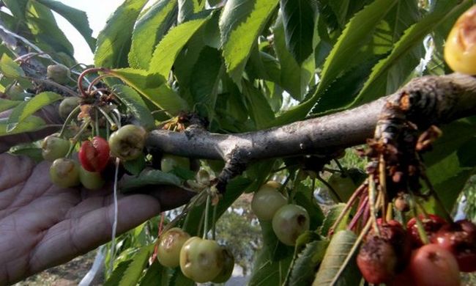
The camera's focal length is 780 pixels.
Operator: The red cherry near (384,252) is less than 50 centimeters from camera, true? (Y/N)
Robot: Y
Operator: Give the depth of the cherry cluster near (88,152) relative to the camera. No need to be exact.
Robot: ~39 centimeters
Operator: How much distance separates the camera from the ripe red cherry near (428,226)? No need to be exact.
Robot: ~27 centimeters
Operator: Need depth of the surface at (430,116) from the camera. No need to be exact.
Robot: ~26 centimeters
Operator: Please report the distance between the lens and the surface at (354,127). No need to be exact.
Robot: ~28 centimeters
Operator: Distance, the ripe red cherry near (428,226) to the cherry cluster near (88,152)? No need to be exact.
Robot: ~19 centimeters
